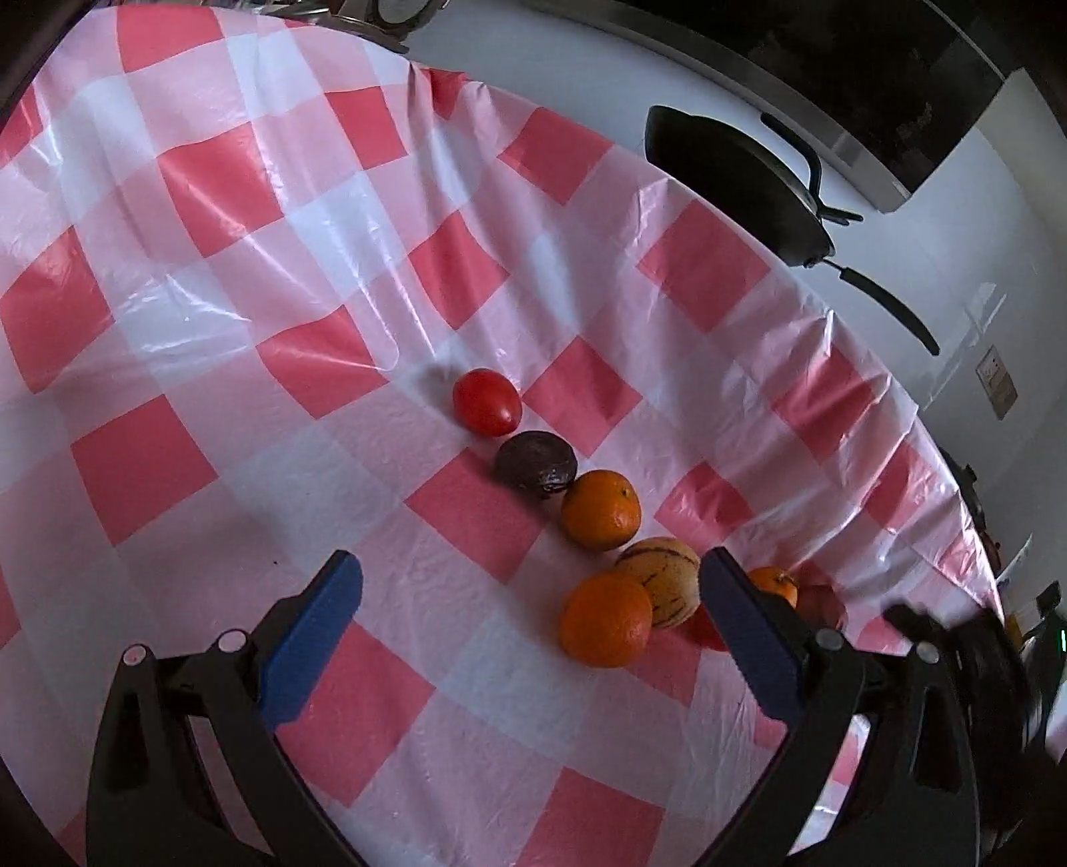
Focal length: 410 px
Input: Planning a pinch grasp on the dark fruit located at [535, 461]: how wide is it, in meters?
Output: 0.040 meters
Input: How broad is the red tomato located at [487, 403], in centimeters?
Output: 3.7 centimeters
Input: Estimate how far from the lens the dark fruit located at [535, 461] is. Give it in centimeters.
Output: 19.8 centimeters
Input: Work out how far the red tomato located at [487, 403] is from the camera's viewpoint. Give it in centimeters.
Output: 21.1 centimeters
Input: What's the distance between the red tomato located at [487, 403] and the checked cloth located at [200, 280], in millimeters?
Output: 159 millimeters
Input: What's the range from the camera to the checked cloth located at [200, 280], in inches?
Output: 5.0 inches
